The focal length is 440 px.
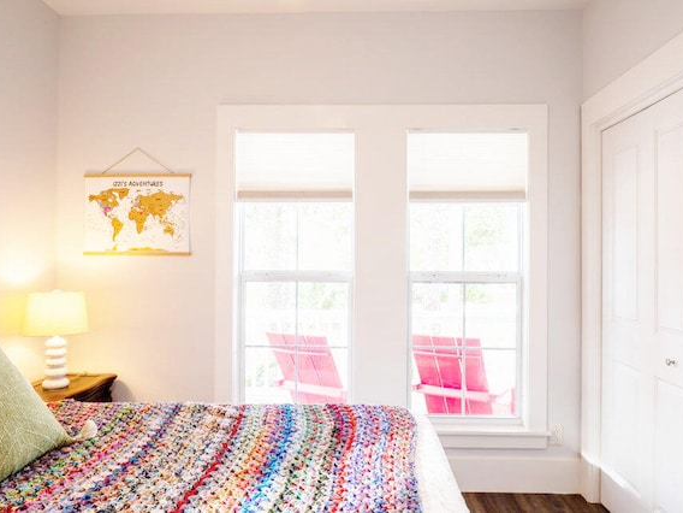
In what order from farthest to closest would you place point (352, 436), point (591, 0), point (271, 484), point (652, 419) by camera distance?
point (591, 0) → point (652, 419) → point (352, 436) → point (271, 484)

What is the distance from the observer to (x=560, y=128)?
2.53 m

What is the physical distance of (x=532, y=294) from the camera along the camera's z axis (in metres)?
2.53

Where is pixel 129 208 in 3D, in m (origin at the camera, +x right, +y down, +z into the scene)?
(-1.28, -0.29, 2.68)

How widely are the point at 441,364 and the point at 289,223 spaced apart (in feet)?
4.19

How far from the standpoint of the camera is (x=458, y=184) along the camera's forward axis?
2587 millimetres

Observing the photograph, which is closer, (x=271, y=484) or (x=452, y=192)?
(x=271, y=484)

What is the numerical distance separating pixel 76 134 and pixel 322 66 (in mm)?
1549

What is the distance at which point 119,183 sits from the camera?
2681 mm

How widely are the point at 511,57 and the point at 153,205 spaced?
230 centimetres

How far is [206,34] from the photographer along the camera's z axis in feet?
8.71

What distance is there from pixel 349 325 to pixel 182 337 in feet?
3.32

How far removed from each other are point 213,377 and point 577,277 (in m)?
2.23

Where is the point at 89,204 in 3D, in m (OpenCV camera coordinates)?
(-1.52, -0.32, 2.70)

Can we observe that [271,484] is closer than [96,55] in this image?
Yes

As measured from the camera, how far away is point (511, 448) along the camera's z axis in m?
2.54

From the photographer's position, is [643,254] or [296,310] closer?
[643,254]

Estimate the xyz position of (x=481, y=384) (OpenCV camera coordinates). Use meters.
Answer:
(0.86, 0.78, 2.67)

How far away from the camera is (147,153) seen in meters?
2.68

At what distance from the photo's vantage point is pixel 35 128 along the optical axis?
2.54m

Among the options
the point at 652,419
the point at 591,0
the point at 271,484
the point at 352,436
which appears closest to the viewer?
the point at 271,484

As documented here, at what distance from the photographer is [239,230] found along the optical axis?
2.72m

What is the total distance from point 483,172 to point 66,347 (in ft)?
8.96
